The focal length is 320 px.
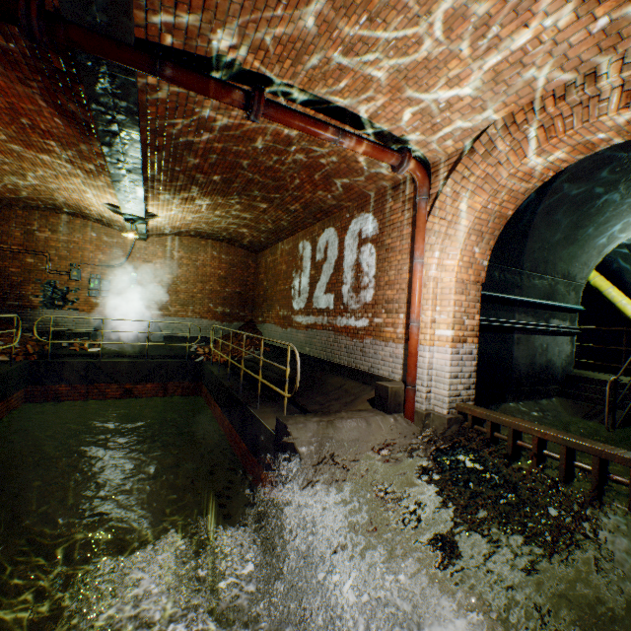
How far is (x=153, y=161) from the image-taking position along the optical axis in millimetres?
5957

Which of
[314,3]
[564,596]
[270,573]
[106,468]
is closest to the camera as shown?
[564,596]

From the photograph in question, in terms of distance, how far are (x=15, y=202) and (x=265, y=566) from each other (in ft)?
40.6

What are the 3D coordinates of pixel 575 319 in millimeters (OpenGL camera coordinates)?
(6475, -111, -7863)

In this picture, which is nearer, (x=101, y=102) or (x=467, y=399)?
(x=101, y=102)

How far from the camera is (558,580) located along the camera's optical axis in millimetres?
2492

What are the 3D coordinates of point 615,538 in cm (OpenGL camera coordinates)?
(286, -212, -300)

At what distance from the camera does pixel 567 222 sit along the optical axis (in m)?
6.38

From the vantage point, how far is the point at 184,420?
35.5 ft

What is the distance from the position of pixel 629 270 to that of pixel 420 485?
38.2 feet

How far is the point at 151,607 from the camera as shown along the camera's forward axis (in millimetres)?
7000

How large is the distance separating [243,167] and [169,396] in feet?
25.7

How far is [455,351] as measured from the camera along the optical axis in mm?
4891

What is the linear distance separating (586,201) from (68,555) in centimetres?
1462

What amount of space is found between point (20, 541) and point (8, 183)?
369 inches

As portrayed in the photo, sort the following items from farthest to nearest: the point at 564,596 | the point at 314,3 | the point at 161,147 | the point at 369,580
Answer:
the point at 161,147 → the point at 314,3 → the point at 369,580 → the point at 564,596

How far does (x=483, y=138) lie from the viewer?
14.2 feet

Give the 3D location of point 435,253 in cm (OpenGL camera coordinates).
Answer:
(189, 97, -498)

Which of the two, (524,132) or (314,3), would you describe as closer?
(314,3)

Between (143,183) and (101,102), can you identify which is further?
(143,183)

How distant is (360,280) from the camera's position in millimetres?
6934

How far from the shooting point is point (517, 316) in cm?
674

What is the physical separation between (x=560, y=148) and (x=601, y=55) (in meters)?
0.90
